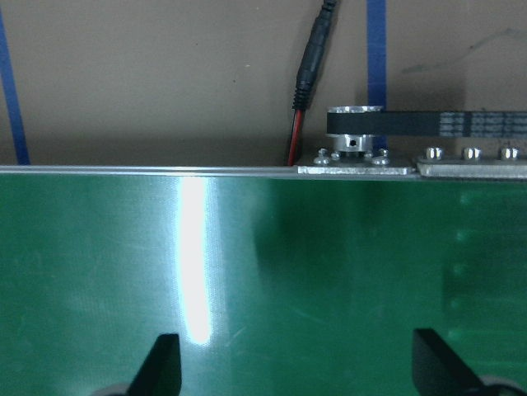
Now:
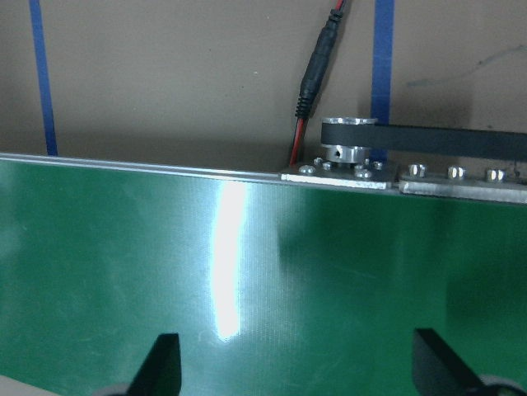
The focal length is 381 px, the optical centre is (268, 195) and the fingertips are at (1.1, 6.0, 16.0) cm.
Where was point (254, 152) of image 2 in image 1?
[252, 147]
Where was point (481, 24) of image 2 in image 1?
[470, 10]
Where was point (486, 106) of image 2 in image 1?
[479, 89]
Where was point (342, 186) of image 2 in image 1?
[363, 175]
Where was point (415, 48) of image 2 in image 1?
[408, 35]
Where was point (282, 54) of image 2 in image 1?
[274, 46]
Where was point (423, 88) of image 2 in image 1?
[418, 74]
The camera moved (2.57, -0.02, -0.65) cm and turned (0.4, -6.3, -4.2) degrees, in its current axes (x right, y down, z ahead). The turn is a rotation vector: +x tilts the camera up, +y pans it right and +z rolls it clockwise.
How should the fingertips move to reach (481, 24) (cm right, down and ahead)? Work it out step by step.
In image 1: (470, 10)
Lens distortion: small
Corrected for the turn = (470, 10) rotated by (-0.4, 6.3, 4.2) degrees = (541, 18)
Disparity in x = 541 - 481 = 60 px
Pixels from centre = 541 - 268 = 273 px
Depth = (focal length · move right - pixels from centre · move ahead) / disparity = (381 · 2.57 - 273 · (-0.65)) / 60 = (979.17 - (-177.45)) / 60 = 1156.62 / 60 = 19.3 cm
Right of the camera = (x - centre x) · depth / focal length = (481 - 268) · 19.3 / 381 = 10.8 cm
Down from the camera = (y - centre y) · depth / focal length = (24 - 195) · 19.3 / 381 = -8.7 cm
Offset = (right, down, depth) - fingertips = (10.8, -8.7, 19.3) - (1.1, 6.0, 16.0) = (9.7, -14.7, 3.3) cm
Between the fingers? no
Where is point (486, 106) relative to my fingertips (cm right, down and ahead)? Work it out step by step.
In image 1: (479, 89)
Lens distortion: small
Corrected for the turn = (479, 89) rotated by (-0.4, 6.3, 4.2) degrees = (545, 103)
Disparity in x = 545 - 486 = 59 px
Pixels from centre = 545 - 268 = 277 px
Depth = (focal length · move right - pixels from centre · move ahead) / disparity = (381 · 2.57 - 277 · (-0.65)) / 59 = (979.17 - (-180.05)) / 59 = 1159.22 / 59 = 19.6 cm
Right of the camera = (x - centre x) · depth / focal length = (486 - 268) · 19.6 / 381 = 11.2 cm
Down from the camera = (y - centre y) · depth / focal length = (106 - 195) · 19.6 / 381 = -4.6 cm
Offset = (right, down, depth) - fingertips = (11.2, -4.6, 19.6) - (1.1, 6.0, 16.0) = (10.1, -10.6, 3.6) cm
Between the fingers? no
